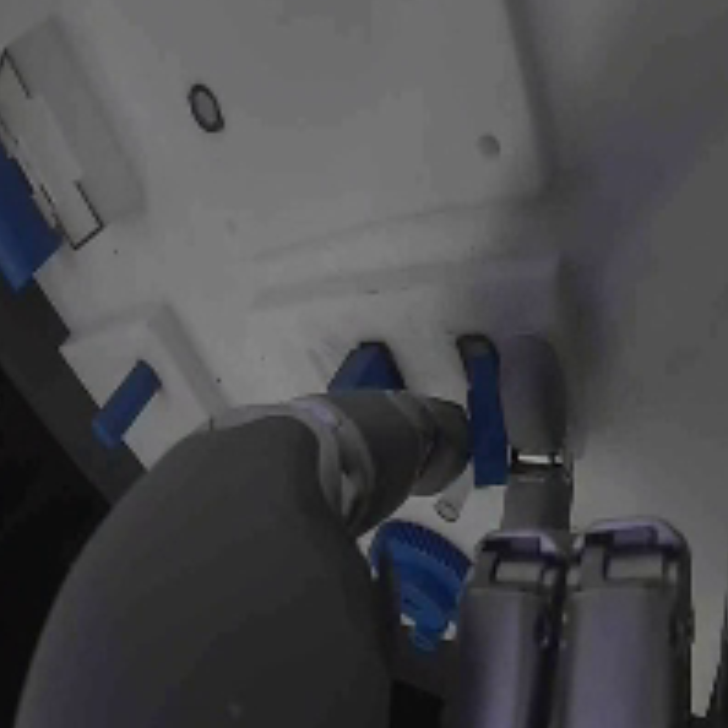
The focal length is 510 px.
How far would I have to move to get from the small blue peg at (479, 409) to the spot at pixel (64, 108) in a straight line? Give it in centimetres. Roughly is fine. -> approx. 17 centimeters
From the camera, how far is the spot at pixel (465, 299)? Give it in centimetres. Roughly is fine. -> approx. 13 centimeters
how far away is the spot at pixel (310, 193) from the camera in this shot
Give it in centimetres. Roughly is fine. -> approx. 14 centimeters
